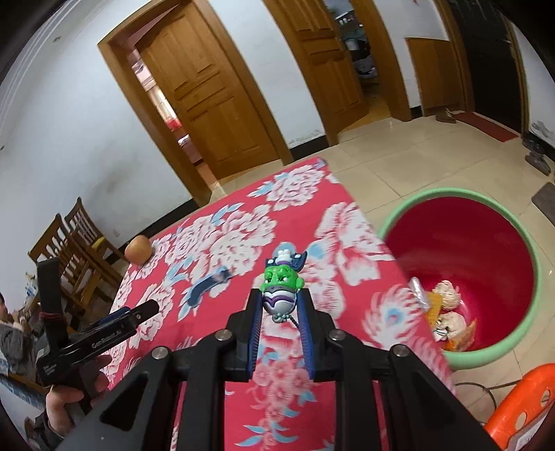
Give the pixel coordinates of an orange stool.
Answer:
[523,406]

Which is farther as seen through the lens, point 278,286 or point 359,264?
point 359,264

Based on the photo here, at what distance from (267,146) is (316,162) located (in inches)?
64.97

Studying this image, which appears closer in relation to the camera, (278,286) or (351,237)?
(278,286)

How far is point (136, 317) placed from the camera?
176 mm

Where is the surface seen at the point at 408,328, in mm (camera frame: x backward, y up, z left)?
(-144, -74, -109)

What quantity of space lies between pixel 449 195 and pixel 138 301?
1.854ft

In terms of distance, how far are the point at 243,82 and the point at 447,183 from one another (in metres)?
1.635

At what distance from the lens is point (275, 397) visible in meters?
0.149

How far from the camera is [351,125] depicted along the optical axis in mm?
1974

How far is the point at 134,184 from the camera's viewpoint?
5.426 ft

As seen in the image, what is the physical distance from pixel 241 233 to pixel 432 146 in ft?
5.397

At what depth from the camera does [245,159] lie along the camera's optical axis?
202.0cm

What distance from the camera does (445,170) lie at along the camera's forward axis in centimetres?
97.0

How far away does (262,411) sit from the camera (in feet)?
0.468

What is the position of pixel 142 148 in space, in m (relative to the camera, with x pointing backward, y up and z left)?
(-1.462, 0.814, 1.192)

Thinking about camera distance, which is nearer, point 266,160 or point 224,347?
point 224,347

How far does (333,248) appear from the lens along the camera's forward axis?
24.2 cm
